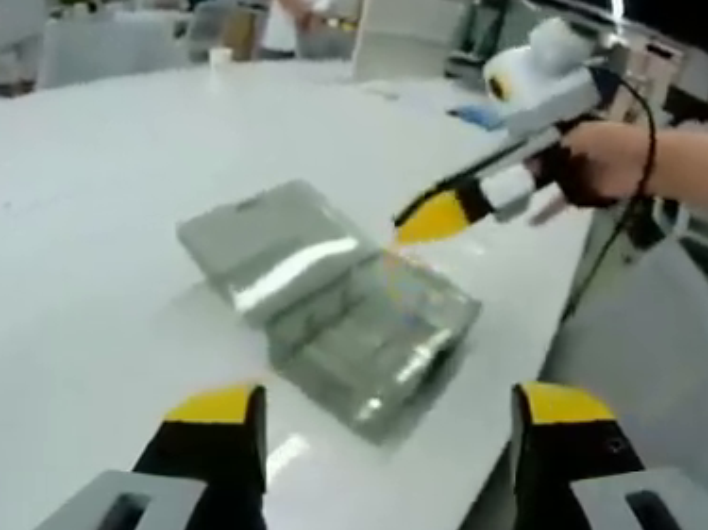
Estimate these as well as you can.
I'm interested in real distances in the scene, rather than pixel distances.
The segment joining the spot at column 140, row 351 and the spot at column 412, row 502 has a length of 9.5 inches.
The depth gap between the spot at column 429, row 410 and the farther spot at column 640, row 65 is 151.4 inches.
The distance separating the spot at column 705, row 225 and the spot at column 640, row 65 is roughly 167.6 inches.
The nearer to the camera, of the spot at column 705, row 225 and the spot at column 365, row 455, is the spot at column 365, row 455.
